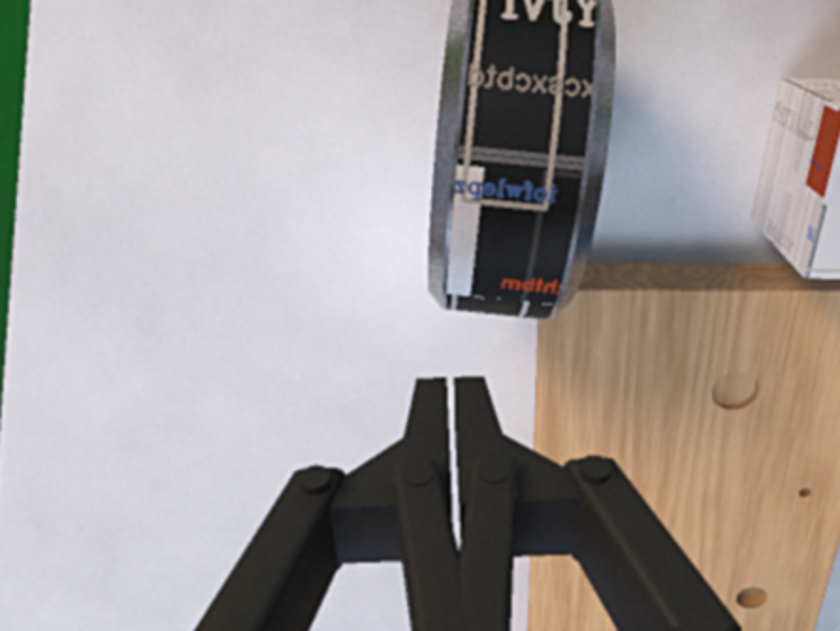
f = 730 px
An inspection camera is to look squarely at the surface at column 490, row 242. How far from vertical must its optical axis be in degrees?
13
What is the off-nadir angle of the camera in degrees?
28
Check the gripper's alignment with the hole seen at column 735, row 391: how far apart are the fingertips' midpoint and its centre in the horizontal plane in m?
0.105
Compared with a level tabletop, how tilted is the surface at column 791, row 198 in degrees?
90
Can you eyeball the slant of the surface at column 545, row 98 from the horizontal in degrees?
27
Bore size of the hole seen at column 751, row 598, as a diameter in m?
0.012
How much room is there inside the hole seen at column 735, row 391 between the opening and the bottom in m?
0.003
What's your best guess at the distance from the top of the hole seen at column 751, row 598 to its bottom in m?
0.006
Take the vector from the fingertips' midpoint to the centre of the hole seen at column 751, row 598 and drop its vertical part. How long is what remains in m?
0.186
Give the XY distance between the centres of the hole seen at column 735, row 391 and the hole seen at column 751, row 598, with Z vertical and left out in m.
0.096
